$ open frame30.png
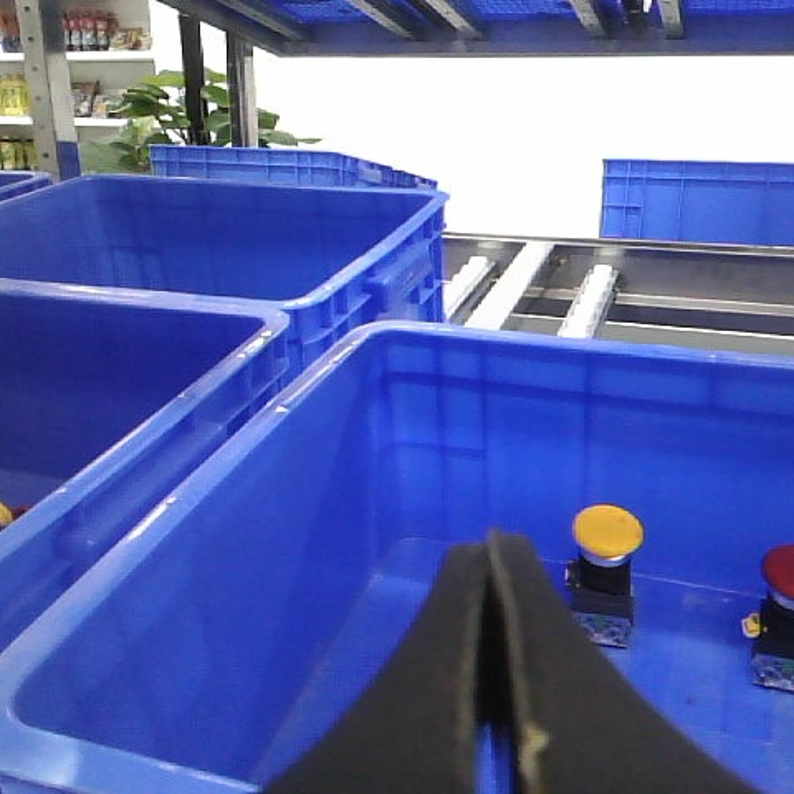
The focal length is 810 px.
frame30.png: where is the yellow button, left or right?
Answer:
right
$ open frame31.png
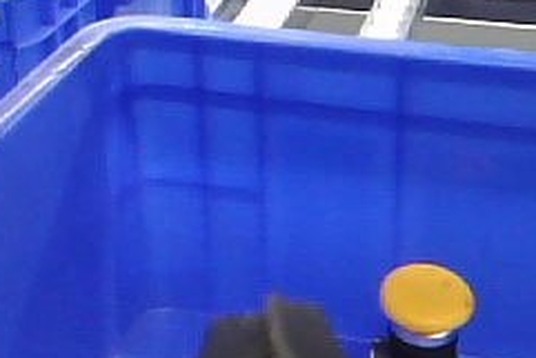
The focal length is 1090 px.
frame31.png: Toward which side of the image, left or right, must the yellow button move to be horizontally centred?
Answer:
left
